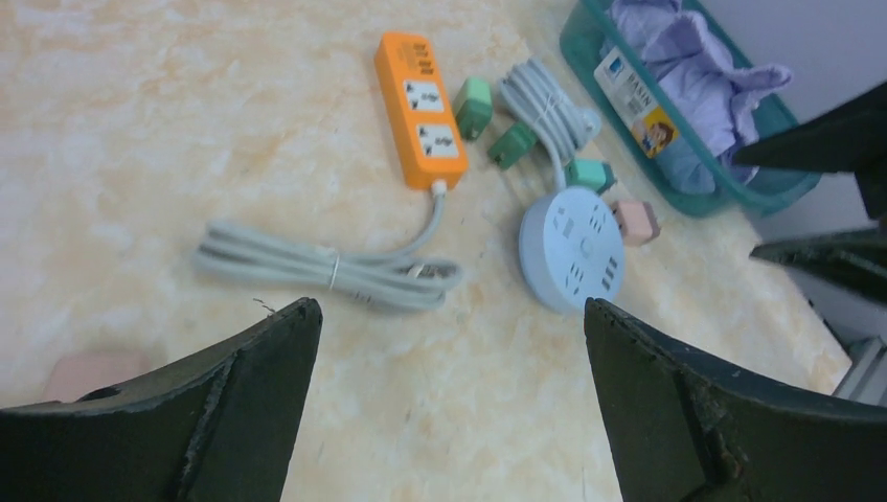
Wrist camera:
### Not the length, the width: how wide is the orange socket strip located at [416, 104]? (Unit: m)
around 0.056 metres

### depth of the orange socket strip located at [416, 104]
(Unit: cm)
around 40.1 centimetres

